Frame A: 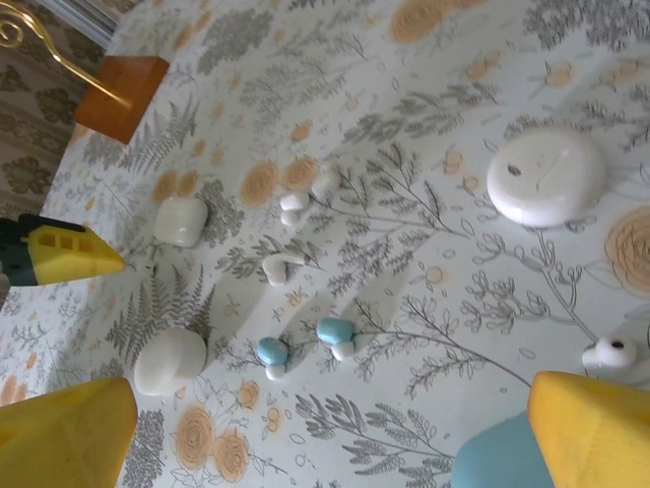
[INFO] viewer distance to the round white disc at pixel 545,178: 18 cm
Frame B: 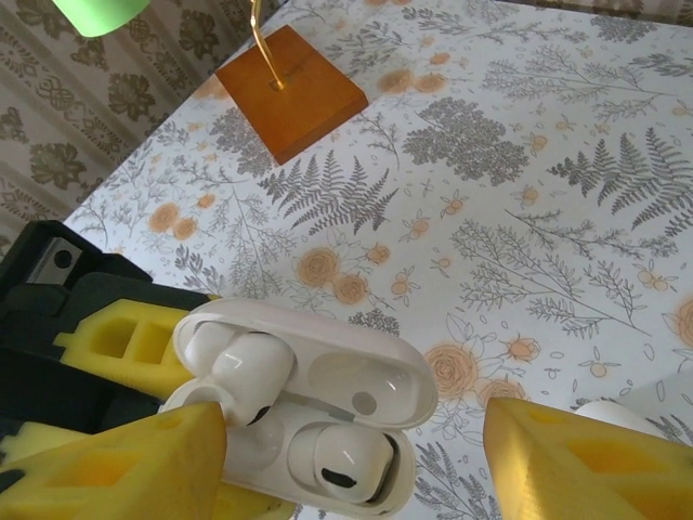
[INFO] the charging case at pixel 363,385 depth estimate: 10 cm
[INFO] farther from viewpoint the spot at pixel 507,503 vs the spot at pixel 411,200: the spot at pixel 411,200
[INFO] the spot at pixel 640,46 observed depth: 39 cm
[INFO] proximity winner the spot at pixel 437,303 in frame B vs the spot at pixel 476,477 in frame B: the spot at pixel 476,477 in frame B
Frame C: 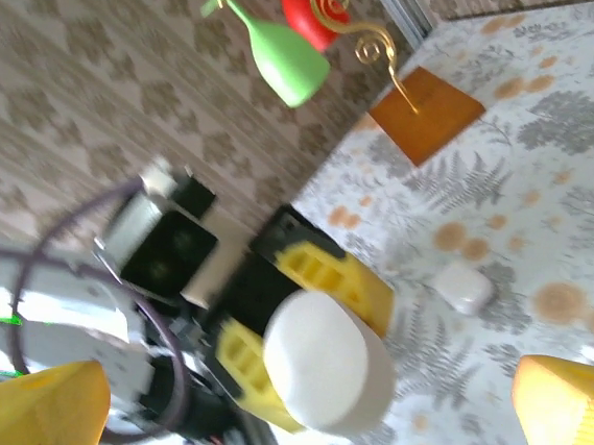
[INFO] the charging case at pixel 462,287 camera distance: 41 cm
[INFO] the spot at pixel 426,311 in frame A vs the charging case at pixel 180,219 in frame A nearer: the spot at pixel 426,311 in frame A
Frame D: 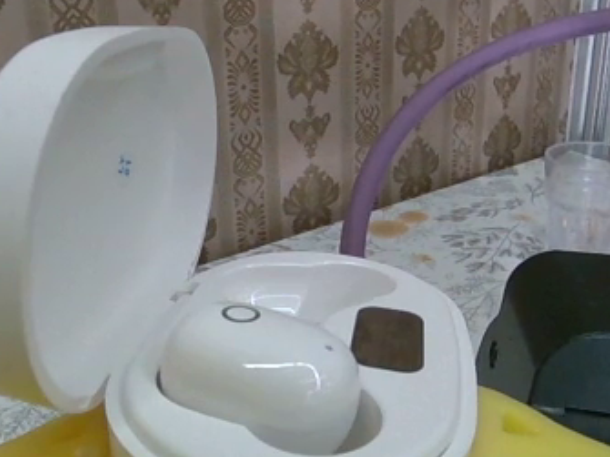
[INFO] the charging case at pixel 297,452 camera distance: 7 cm
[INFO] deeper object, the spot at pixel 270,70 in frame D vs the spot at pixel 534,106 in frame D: the spot at pixel 534,106 in frame D
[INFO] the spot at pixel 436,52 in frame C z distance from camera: 74 cm
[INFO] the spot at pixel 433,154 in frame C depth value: 58 cm
